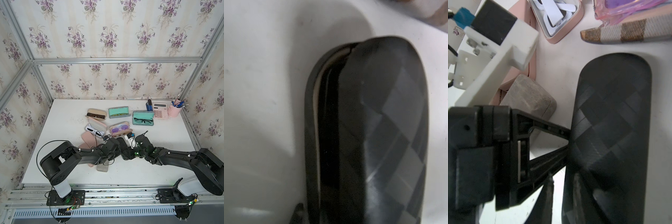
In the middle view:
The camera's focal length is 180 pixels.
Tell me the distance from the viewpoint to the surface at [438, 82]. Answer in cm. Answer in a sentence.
In camera coordinates, the surface at [438, 82] has a depth of 21.5 cm.

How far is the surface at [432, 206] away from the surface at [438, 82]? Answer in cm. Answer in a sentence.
Taking depth into account, the surface at [432, 206] and the surface at [438, 82] are 16.0 cm apart.

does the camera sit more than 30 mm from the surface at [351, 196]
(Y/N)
Y

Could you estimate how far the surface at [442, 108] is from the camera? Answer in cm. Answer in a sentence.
In this image, the depth of the surface at [442, 108] is roughly 23.8 cm.

